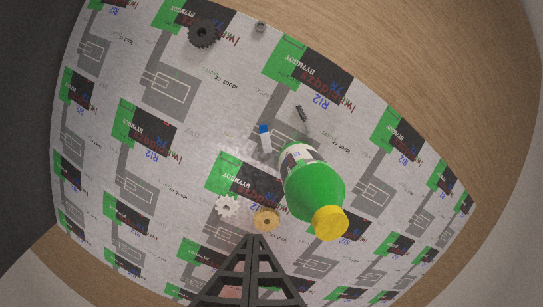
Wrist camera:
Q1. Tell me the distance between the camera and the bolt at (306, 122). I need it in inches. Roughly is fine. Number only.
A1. 11

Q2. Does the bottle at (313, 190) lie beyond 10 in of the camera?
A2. Nope

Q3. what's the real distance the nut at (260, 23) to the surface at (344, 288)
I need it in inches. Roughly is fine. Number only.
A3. 25

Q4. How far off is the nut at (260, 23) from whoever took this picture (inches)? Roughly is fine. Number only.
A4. 10

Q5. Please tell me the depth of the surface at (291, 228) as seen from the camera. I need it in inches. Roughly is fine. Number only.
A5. 14

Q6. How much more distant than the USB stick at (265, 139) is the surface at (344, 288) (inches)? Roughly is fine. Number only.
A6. 6

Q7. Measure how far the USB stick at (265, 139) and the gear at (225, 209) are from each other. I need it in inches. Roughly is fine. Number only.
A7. 6

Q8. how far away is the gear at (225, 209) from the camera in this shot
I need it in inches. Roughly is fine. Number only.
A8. 13

